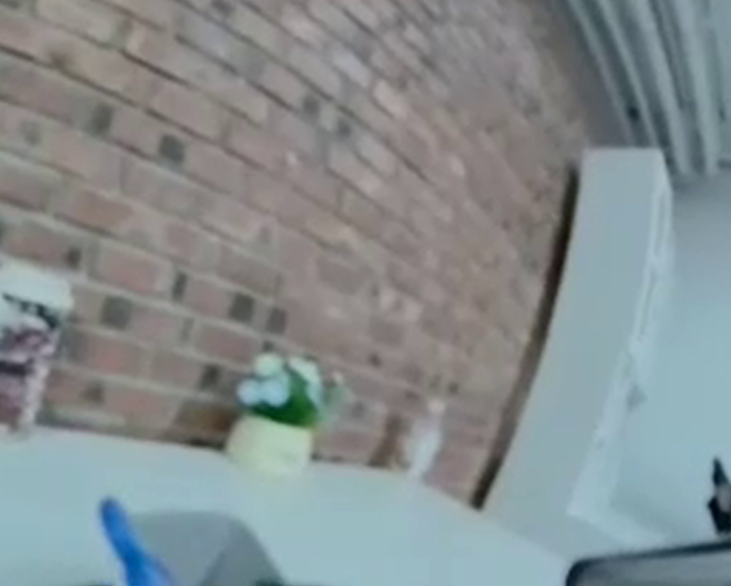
Tell me the distance from the camera to the point at (510, 396). (in m) Answer in JSON. -> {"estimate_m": 1.479}
need distance the point at (510, 52) to the point at (83, 339)
(in m) Answer in JSON. -> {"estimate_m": 1.317}
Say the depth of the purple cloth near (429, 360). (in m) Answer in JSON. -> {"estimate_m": null}
